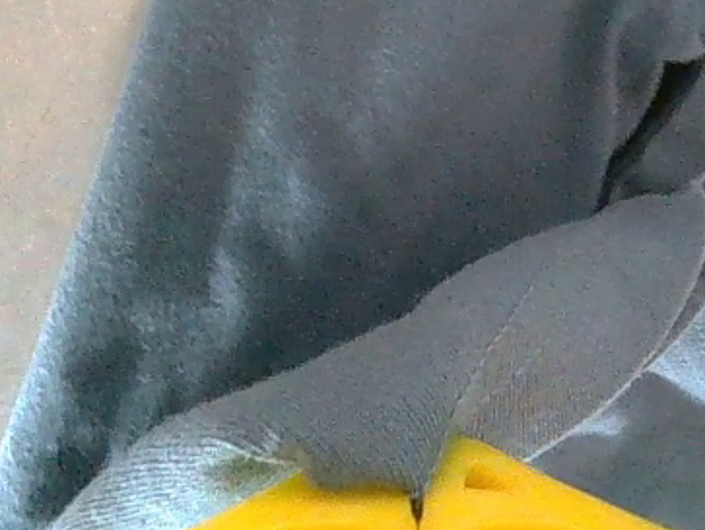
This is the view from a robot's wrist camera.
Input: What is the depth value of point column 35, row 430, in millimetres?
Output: Its depth is about 150 mm.
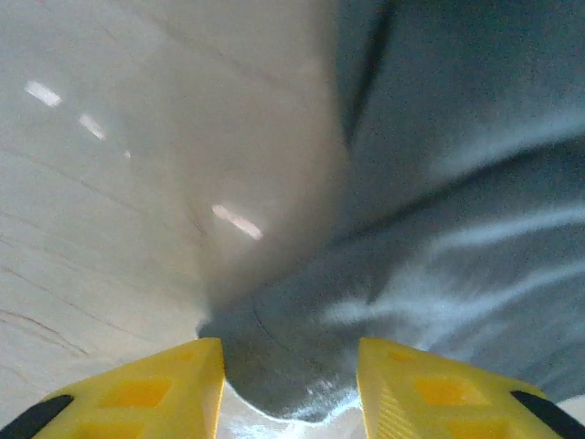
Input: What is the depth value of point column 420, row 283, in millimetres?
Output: Its depth is about 104 mm.
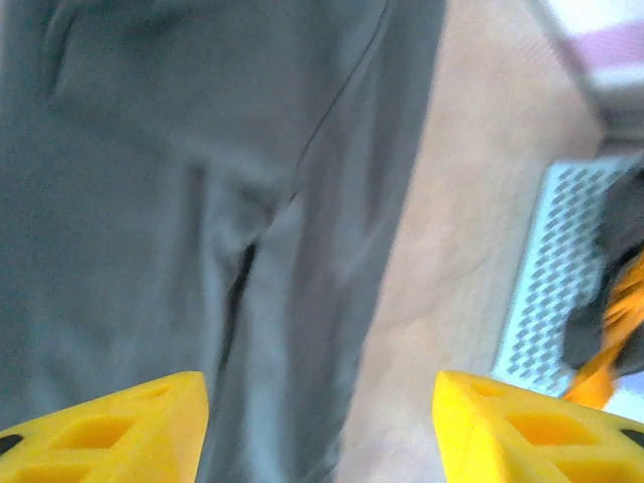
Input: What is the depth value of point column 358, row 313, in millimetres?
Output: Its depth is about 303 mm.
